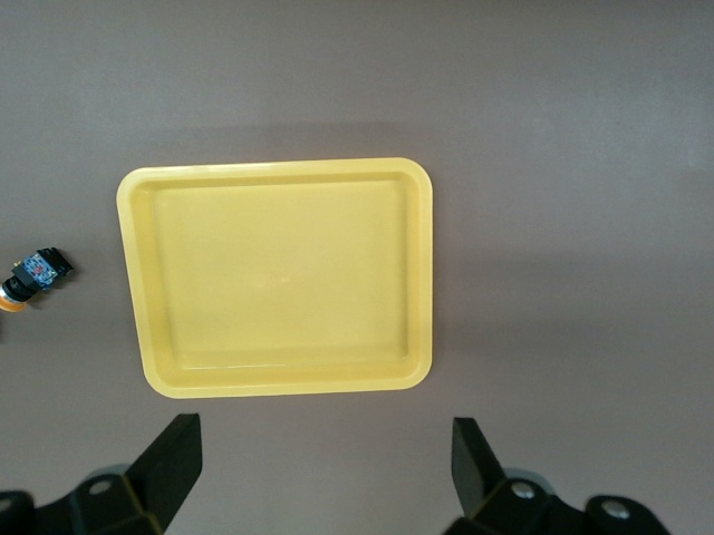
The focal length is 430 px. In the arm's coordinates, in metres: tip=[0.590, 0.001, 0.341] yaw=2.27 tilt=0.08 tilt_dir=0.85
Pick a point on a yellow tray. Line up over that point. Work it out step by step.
Yellow tray: at (281, 275)
Where the gripper would land: (343, 264)
Error right in the image ≈ -0.072 m
Error up in the image ≈ -0.013 m
Image right, in the arm's axes = (cos(yaw), sin(yaw)) = (cos(2.27), sin(2.27)) = (-0.644, 0.765)
Image up, in the arm's axes = (-sin(yaw), cos(yaw)) = (-0.765, -0.644)
Move = error right * image right + error up * image up = -0.072 * (-0.644, 0.765) + (-0.013) * (-0.765, -0.644) = (0.056, -0.047) m
New position = tip + move = (0.590, 0.001) + (0.056, -0.047) = (0.646, -0.046) m
Length of the move = sqrt(0.056^2 + (-0.047)^2) = 0.073 m
Lined up before moving (within 0.02 m)? 0.073 >= 0.02, so no
